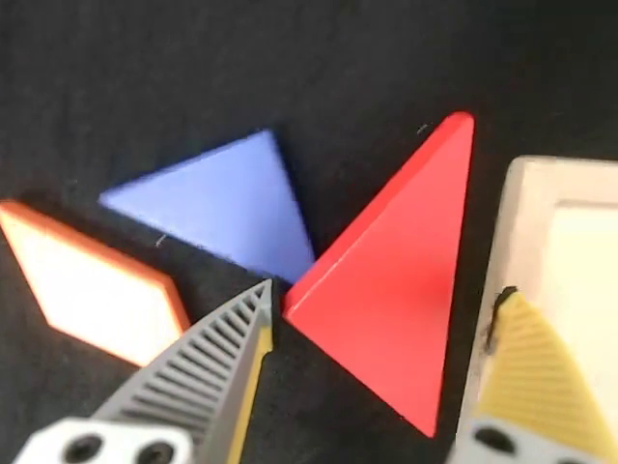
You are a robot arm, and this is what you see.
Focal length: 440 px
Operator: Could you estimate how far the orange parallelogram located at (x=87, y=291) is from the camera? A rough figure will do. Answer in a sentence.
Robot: From where the picture was taken, the orange parallelogram located at (x=87, y=291) is about 12 centimetres away.
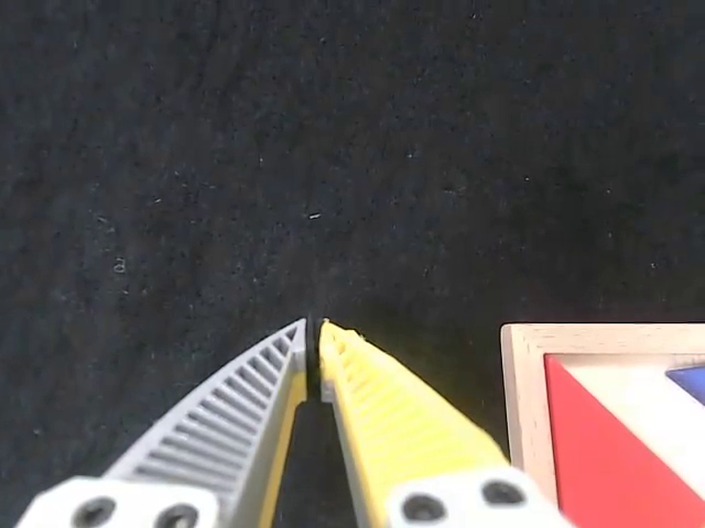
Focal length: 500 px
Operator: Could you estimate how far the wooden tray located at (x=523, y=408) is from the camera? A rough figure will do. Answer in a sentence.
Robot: From where the picture was taken, the wooden tray located at (x=523, y=408) is about 16 centimetres away.
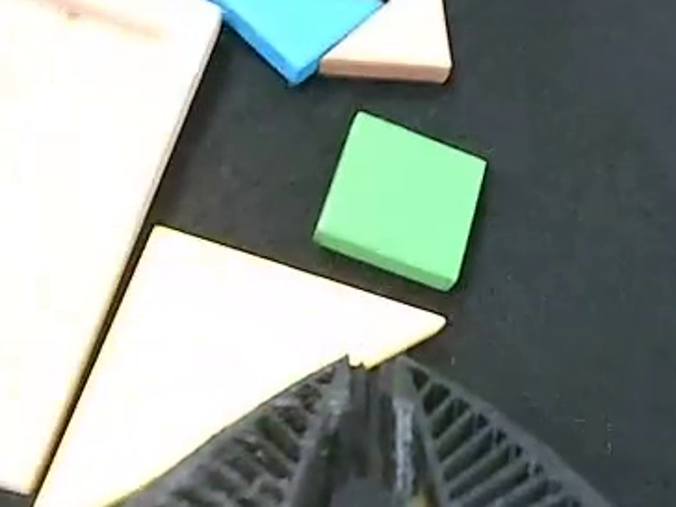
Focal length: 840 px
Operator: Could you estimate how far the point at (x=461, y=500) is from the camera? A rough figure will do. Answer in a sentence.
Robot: From where the picture was taken, the point at (x=461, y=500) is about 10 centimetres away.
